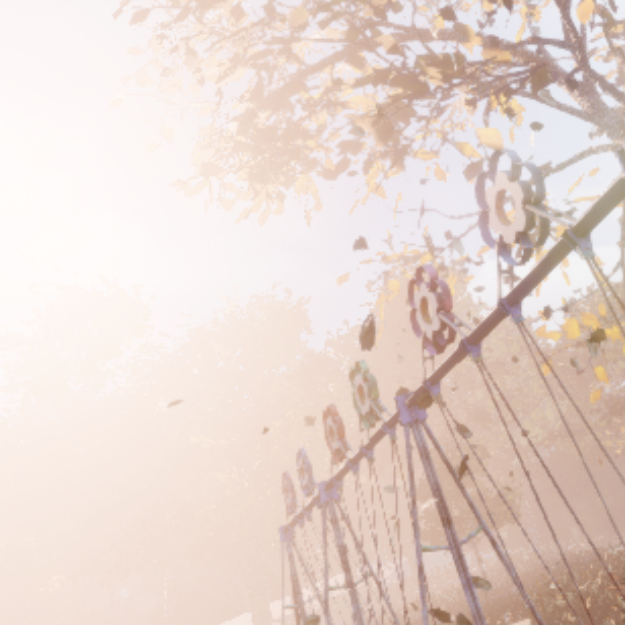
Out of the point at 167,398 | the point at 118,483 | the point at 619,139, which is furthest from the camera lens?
the point at 167,398

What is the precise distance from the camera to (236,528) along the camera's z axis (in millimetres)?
73629

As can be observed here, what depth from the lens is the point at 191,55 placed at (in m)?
20.7

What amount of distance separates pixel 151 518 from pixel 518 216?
6247 cm

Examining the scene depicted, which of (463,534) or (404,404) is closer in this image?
(404,404)

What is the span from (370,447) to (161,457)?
58994mm

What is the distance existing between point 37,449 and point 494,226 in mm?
69789

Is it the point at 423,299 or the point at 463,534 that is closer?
the point at 423,299

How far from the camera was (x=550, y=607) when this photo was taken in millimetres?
23665

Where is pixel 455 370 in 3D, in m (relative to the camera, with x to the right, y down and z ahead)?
(12.21, 4.43, 55.22)

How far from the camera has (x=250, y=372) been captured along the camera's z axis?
7659 centimetres

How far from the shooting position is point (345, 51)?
22685 millimetres

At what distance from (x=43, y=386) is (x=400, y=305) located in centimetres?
4618

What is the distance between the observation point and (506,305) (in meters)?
6.73

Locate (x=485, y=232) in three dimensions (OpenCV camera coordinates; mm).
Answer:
(1937, -920, 6997)

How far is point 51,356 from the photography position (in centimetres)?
7916

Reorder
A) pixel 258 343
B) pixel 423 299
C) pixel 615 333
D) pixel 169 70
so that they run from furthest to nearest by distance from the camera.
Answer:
pixel 258 343 > pixel 615 333 > pixel 169 70 > pixel 423 299

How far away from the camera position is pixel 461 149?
78.1 feet

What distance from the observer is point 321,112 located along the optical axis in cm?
2448

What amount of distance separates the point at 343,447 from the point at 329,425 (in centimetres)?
73

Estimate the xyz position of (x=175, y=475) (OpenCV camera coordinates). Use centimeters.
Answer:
(-1267, 1476, 6742)

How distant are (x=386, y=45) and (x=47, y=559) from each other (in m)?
71.4
